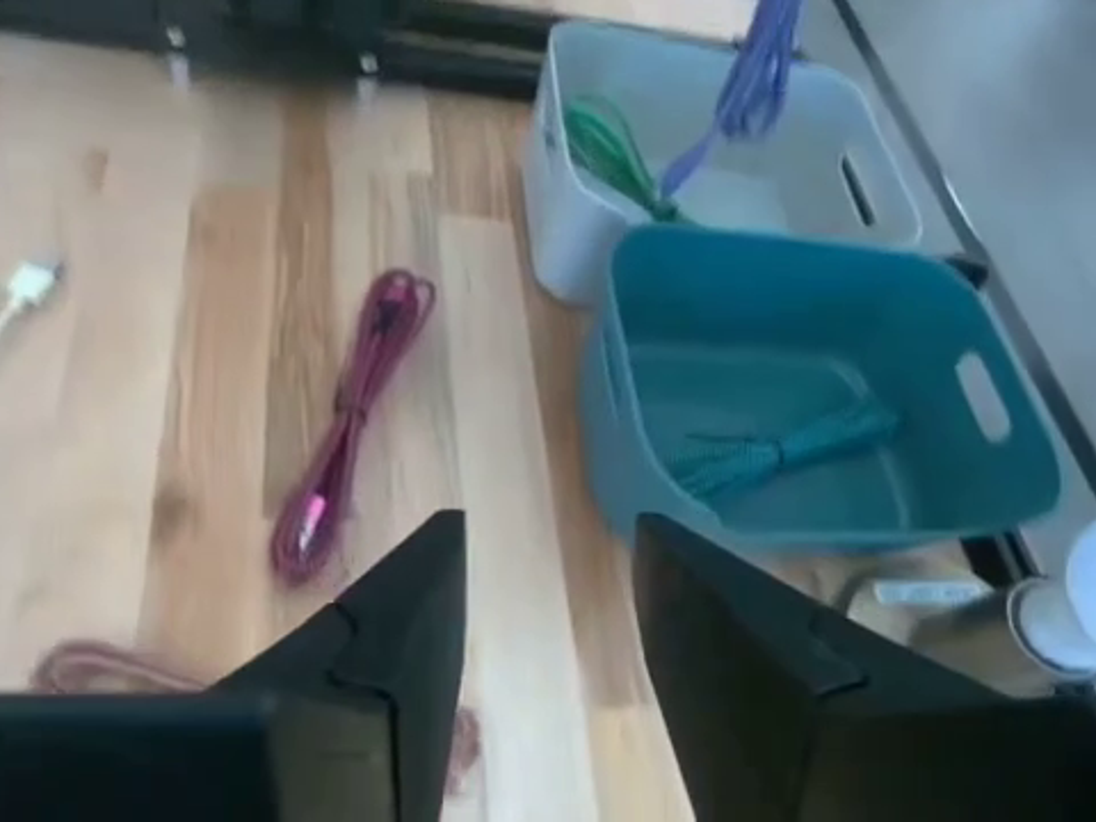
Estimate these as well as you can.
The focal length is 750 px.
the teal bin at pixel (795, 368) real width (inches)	8.2
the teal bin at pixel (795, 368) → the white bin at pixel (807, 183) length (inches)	5.2
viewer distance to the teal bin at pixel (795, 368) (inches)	16.4
